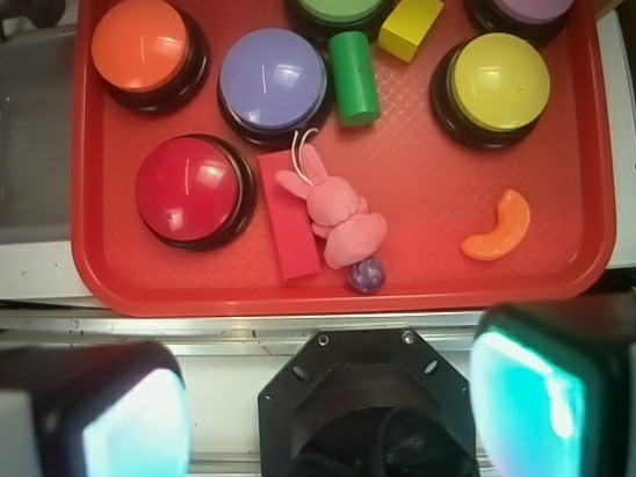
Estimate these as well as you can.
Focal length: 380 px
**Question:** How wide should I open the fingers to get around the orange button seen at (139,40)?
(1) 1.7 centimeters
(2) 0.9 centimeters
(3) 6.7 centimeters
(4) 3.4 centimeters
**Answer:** (3)

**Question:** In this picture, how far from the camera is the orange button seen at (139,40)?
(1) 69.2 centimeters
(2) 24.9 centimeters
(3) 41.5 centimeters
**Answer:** (2)

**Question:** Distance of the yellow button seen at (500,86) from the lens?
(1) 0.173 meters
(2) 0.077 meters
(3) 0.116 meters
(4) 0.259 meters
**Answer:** (4)

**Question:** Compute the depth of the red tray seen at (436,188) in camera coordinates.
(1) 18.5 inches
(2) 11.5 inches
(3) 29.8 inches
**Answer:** (2)

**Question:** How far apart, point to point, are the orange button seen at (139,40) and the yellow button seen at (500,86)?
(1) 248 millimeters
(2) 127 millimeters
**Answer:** (1)

